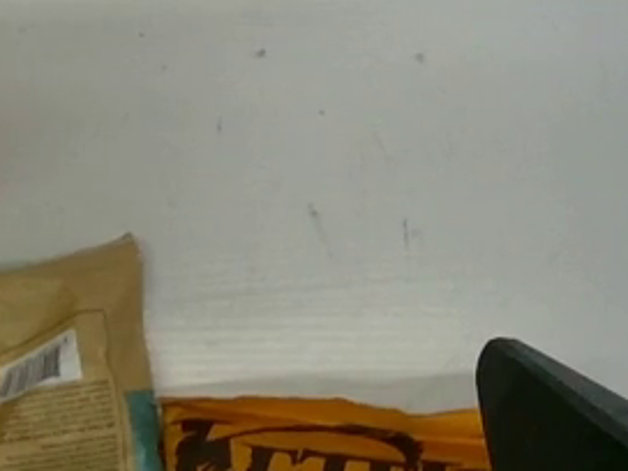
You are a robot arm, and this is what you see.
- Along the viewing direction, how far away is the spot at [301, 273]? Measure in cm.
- approx. 41.1 centimeters
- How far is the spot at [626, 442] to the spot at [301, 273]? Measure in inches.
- approx. 12.3 inches
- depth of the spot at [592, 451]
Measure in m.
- approx. 0.106 meters
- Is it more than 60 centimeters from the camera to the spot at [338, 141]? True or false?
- false
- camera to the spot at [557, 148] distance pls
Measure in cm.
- approx. 43.4 centimeters
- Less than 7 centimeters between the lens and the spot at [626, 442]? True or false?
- false
